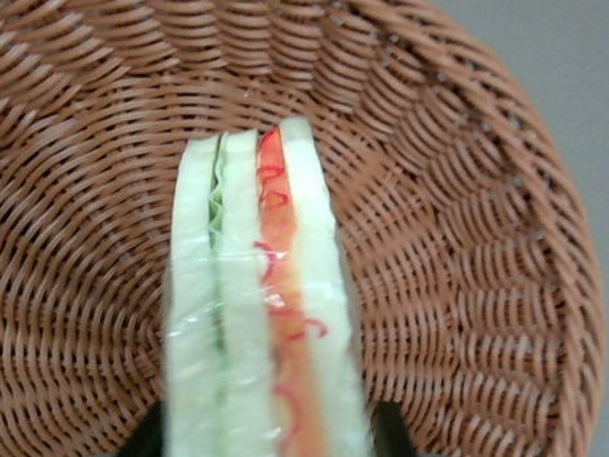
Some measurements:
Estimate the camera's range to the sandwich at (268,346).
Roughly 138 mm.
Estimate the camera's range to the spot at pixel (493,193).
Roughly 188 mm.
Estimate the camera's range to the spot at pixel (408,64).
Roughly 179 mm.
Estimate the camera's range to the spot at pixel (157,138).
Roughly 208 mm.
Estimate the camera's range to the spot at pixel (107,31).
Roughly 189 mm.
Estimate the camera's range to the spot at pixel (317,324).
Roughly 138 mm.
